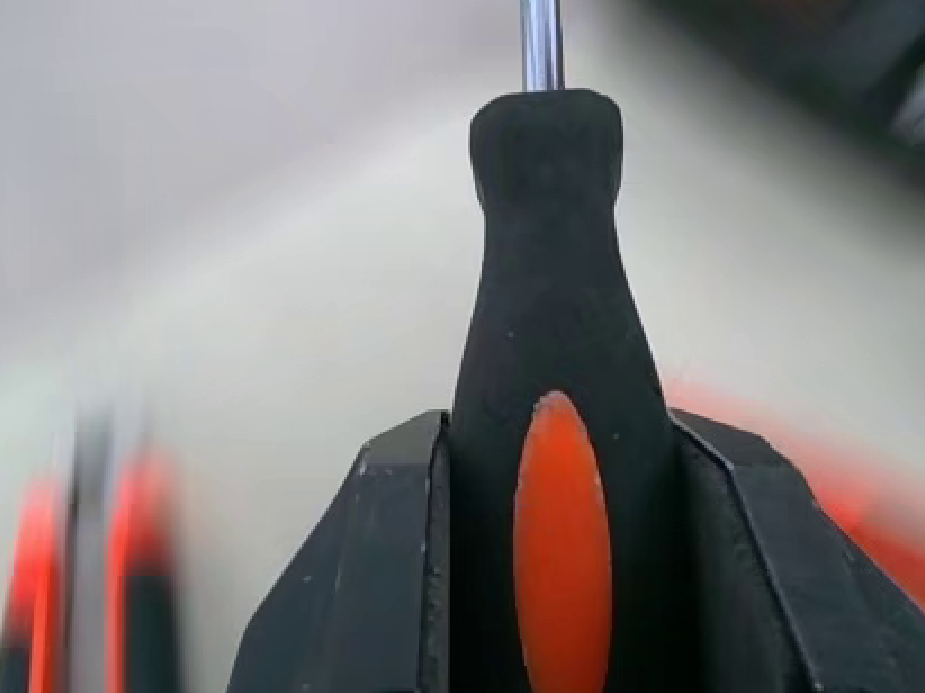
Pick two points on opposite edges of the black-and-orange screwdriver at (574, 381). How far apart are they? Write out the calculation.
Actual span ≈ 1.9 cm
Edges: (458, 385), (659, 379)
Apparent span = √((659 - 458)² + (385 - 379)²) = 201 px
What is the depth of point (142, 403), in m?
0.191
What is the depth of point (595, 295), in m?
0.085
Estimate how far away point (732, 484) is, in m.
0.074
